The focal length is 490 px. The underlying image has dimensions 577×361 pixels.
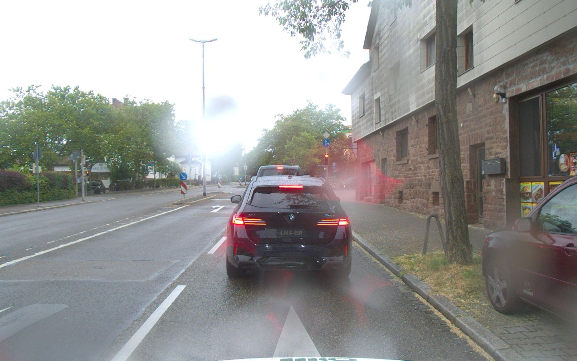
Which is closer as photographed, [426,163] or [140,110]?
[426,163]

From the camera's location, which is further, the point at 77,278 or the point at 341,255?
the point at 77,278

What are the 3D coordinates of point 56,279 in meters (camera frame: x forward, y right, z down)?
(7.15, -3.48, 1.43)

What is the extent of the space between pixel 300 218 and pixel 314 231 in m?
0.25

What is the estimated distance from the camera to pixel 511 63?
10.9 meters

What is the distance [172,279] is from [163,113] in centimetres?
5549

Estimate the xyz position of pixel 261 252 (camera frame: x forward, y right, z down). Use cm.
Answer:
(661, -43, 97)

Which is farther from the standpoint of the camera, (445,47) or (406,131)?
(406,131)

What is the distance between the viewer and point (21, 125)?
167ft

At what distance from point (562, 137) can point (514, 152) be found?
1318 mm

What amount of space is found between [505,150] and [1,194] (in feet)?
82.0

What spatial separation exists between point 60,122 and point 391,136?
1718 inches

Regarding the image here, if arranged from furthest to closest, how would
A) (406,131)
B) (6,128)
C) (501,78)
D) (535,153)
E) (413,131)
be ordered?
(6,128) > (406,131) > (413,131) > (501,78) > (535,153)

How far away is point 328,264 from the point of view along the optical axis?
6.62 m

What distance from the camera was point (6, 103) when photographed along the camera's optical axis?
54.5 metres

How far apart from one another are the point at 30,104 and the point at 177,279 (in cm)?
5599

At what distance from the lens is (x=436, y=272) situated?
701 centimetres

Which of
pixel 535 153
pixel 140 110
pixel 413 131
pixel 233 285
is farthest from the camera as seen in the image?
pixel 140 110

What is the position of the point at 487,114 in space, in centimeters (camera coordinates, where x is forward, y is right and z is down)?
(1230, 493, -152)

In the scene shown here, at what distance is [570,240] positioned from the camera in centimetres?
410

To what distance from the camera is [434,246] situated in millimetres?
9715

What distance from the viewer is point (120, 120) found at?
58.2m

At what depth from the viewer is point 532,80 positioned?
10.2 m
